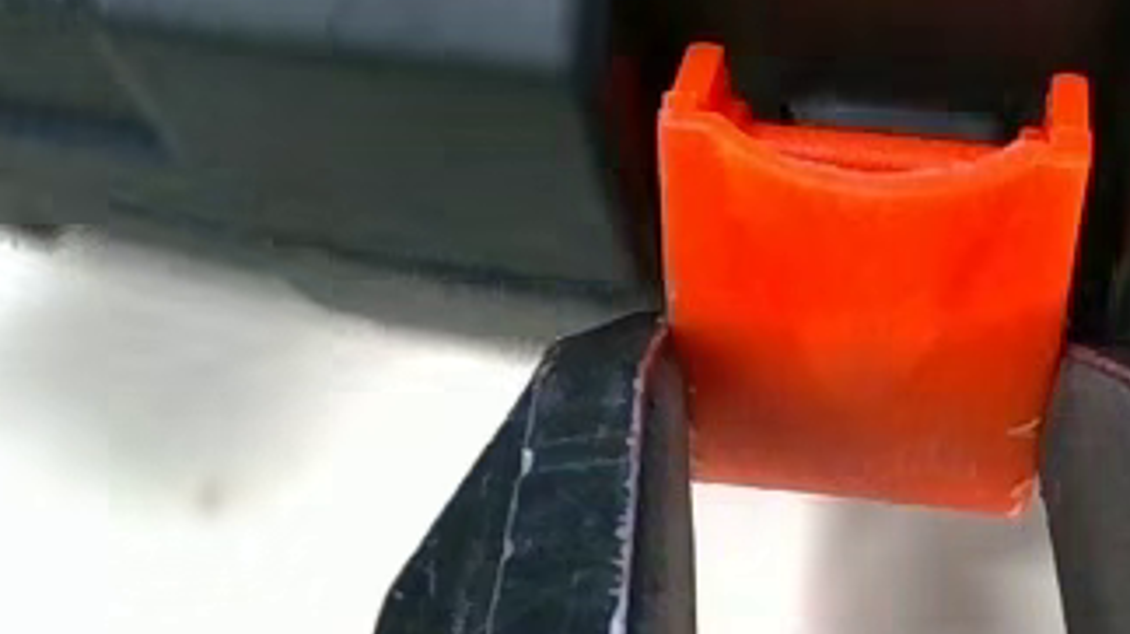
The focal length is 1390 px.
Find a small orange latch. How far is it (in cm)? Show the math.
Location: (862, 281)
Edges: (665, 264), (1070, 296)
Apparent size = √((1070 - 665)² + (296 - 264)²) = 406 px
Real size ≈ 2.9 cm
Distance = focal length × real size / apparent size = 1390 × 2.9 / 406 = 9.9 cm
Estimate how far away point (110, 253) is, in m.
0.151
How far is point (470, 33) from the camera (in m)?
0.093
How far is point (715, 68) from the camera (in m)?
0.096
